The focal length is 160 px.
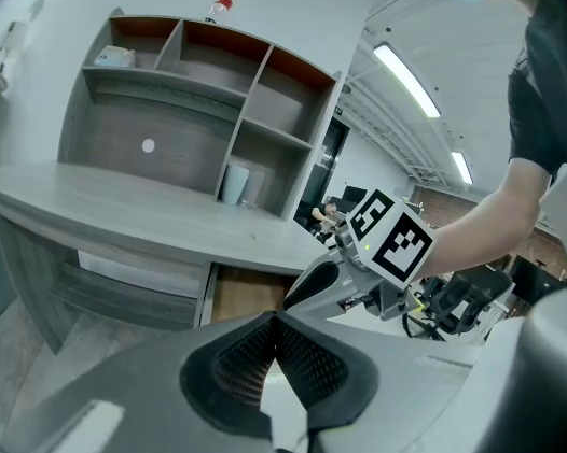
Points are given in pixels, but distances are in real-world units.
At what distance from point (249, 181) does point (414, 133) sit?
4002mm

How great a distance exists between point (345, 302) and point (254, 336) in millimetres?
123

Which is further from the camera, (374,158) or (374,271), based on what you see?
(374,158)

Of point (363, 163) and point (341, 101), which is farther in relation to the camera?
point (363, 163)

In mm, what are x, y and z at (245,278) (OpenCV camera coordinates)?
(-88, 120, 359)

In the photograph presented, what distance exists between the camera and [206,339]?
0.195ft

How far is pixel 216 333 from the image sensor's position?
0.219ft

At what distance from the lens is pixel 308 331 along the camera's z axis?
7.4 cm

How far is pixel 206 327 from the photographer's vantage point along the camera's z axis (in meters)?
0.072

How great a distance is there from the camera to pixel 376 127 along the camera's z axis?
3176 millimetres

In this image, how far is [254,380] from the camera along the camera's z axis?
71mm

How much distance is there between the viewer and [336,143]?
3470 mm

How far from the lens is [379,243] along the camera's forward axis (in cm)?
13.0

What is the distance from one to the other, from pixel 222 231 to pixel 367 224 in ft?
0.798

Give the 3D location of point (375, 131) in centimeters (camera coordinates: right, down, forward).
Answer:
(216.6, -223.0, 328.1)

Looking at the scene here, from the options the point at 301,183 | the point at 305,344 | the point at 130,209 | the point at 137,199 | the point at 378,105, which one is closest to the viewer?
the point at 305,344

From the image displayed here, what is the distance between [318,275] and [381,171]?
478.7 cm

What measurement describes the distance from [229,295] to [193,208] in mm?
220

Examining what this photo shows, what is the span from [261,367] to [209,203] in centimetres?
44.5

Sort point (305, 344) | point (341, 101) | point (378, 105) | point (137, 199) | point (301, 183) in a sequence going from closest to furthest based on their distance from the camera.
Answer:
point (305, 344), point (137, 199), point (301, 183), point (378, 105), point (341, 101)

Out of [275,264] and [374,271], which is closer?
[374,271]

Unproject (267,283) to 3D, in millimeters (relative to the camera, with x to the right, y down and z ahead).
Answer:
(-37, 137, 374)

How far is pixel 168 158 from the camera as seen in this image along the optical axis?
499 millimetres
